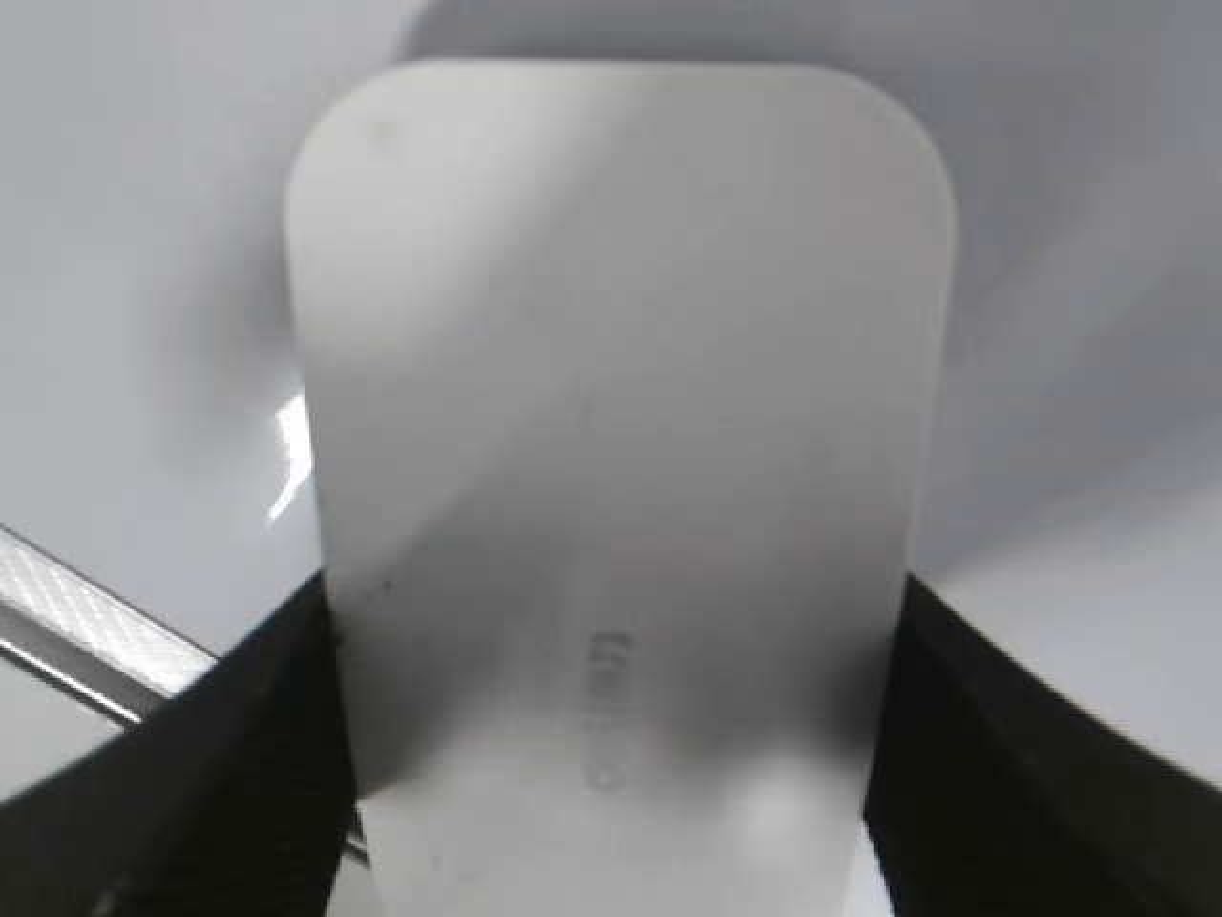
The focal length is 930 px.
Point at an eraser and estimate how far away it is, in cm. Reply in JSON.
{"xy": [613, 438], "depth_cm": 9.9}
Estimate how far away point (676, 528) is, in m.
0.102
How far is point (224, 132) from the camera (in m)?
0.125
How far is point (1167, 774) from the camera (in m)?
0.073
